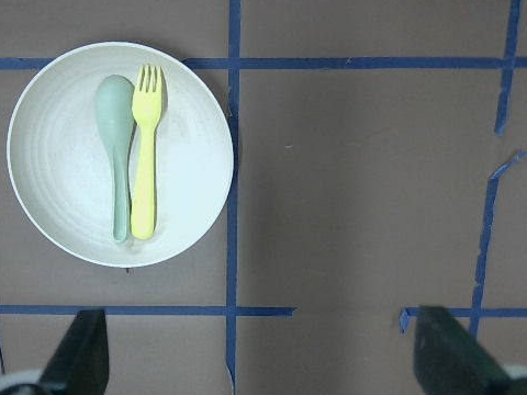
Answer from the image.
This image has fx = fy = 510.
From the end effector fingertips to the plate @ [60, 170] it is 359 millimeters.
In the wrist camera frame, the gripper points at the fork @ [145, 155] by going up.
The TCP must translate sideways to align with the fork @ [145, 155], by 88 millimeters to the left.
